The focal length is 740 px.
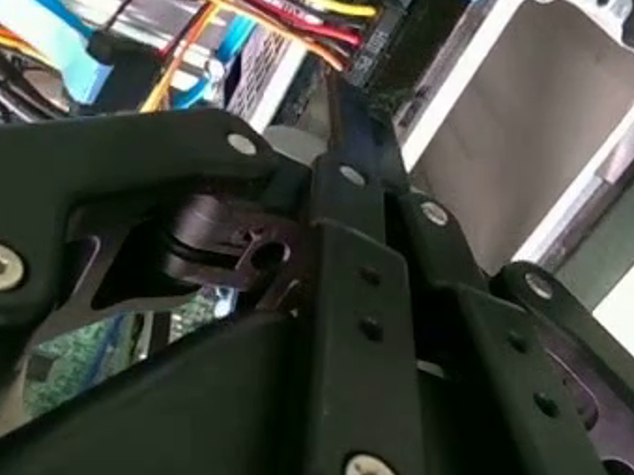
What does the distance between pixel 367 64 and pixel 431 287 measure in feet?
0.26

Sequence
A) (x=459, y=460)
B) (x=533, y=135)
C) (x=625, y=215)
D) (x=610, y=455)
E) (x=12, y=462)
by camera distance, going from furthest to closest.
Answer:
(x=533, y=135), (x=625, y=215), (x=610, y=455), (x=459, y=460), (x=12, y=462)

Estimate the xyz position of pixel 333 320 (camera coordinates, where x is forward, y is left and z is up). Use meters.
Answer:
(0.082, -0.002, -0.009)

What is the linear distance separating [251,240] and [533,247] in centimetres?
11.3

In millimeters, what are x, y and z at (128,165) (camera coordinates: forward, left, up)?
(93, 24, 9)

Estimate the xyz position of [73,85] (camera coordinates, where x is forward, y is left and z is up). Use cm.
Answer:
(12.7, 4.3, 2.7)

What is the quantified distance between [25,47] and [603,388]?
195mm

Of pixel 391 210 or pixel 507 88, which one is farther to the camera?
pixel 507 88

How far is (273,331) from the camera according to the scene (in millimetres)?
88

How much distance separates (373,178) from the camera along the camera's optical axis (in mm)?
127

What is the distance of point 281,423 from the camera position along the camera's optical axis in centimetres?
7.5

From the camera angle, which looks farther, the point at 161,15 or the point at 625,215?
the point at 161,15

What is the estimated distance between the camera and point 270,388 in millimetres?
81

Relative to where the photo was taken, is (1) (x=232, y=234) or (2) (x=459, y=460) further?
(1) (x=232, y=234)

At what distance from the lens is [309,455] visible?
0.215 feet

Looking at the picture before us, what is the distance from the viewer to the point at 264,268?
115 millimetres

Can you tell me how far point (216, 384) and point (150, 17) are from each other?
279 millimetres

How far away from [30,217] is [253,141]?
0.05 meters

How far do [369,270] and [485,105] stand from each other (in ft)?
0.72

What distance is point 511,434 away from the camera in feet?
0.27

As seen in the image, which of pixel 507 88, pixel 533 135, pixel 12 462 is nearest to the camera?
pixel 12 462

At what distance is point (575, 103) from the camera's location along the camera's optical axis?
0.23 meters

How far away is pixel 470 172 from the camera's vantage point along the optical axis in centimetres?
29.1
